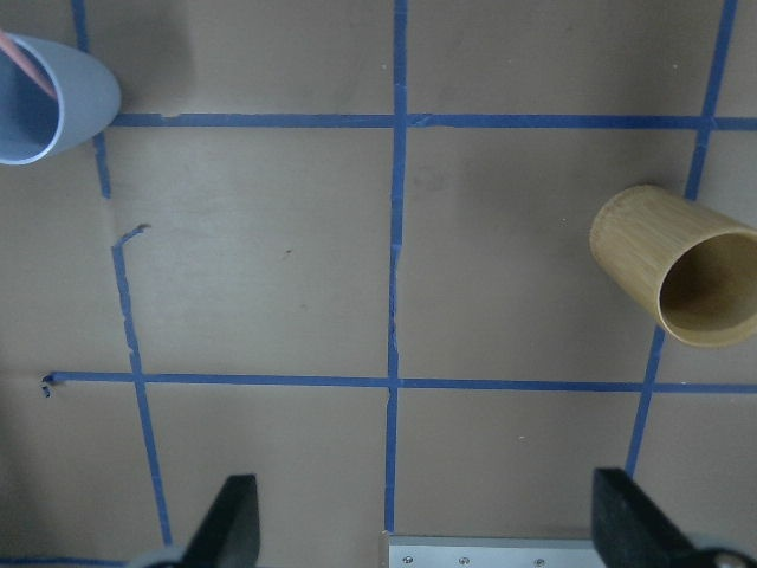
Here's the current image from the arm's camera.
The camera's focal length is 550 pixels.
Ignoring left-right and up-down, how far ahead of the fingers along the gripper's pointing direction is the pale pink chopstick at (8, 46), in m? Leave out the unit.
0.200
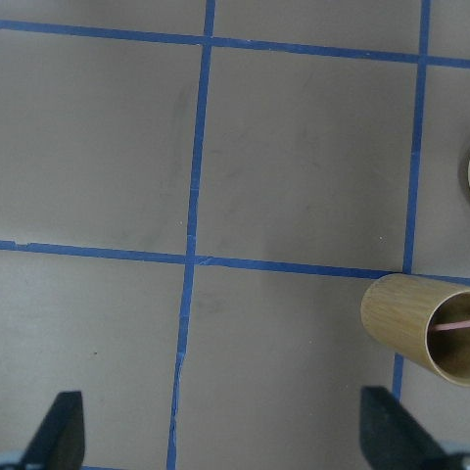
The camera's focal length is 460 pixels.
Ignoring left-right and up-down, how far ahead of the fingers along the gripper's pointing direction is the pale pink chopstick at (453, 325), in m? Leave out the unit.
0.248
